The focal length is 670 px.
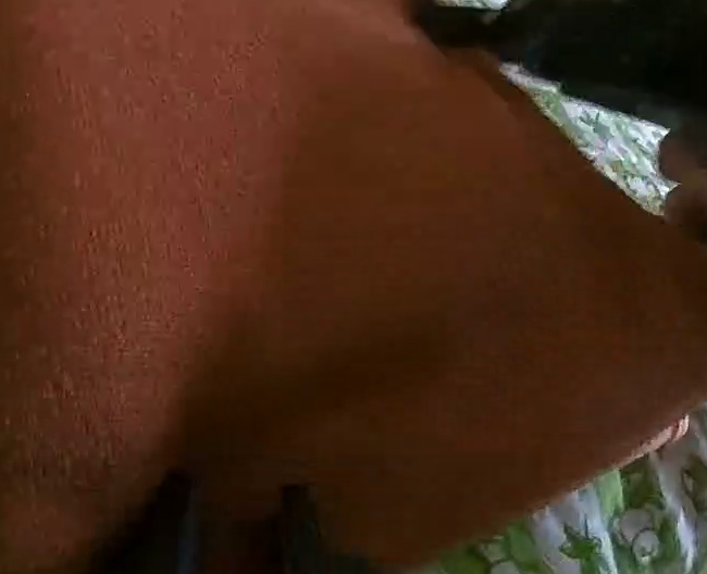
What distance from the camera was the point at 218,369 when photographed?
0.117 m

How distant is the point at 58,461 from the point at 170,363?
0.027 m

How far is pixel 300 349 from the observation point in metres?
0.129

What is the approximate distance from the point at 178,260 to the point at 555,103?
285 mm

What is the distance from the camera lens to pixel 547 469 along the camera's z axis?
150mm

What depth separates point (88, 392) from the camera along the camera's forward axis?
0.093m

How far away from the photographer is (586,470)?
0.520ft

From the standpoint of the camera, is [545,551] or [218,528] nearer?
[218,528]

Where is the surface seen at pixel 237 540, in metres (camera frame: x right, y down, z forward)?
(-0.019, 0.044, 0.108)

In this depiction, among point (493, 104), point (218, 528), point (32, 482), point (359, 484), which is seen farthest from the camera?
point (493, 104)

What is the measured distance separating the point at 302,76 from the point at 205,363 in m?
0.084

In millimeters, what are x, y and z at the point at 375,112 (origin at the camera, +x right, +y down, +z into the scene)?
(7, -46, 174)

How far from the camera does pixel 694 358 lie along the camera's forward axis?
0.594ft

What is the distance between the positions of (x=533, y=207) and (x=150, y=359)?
0.399 feet

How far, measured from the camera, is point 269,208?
13.7 centimetres

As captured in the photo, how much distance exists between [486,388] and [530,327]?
0.071ft

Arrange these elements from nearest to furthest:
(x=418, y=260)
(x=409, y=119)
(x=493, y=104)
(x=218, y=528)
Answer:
1. (x=218, y=528)
2. (x=418, y=260)
3. (x=409, y=119)
4. (x=493, y=104)

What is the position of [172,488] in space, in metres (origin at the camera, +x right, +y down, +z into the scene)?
(-0.028, 0.032, 0.100)

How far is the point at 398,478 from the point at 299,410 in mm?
26

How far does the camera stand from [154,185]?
4.61 inches

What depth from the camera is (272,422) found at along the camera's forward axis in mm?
123

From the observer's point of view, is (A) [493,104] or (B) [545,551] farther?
(A) [493,104]

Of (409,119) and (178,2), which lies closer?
(178,2)
